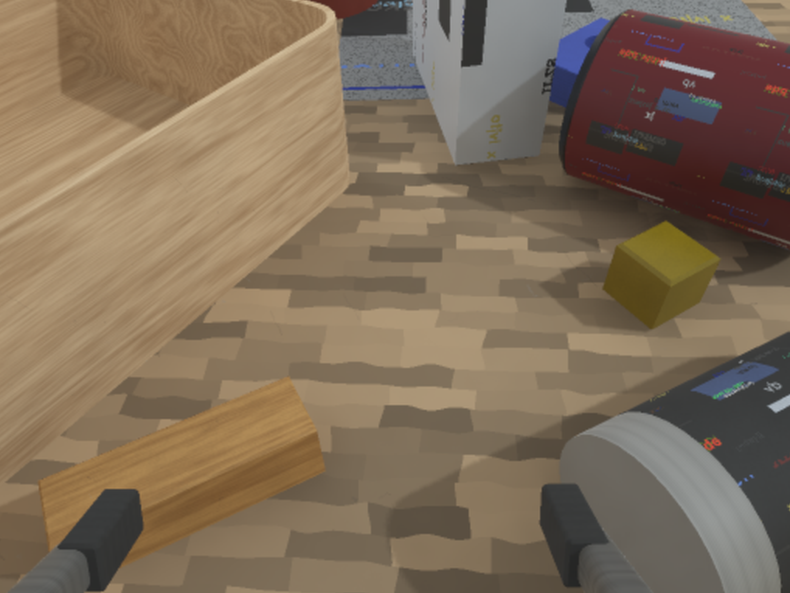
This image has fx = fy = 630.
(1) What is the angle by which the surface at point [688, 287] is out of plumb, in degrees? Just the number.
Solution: 0
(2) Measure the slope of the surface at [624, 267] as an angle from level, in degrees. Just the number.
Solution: 90
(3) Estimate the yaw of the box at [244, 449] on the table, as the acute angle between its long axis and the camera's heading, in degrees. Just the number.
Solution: 63
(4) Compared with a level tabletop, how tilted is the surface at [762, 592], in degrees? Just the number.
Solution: 58
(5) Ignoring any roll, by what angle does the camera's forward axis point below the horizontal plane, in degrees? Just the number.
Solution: 46
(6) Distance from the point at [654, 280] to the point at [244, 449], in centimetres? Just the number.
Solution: 15.6
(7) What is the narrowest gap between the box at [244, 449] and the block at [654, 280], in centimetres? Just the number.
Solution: 13.3
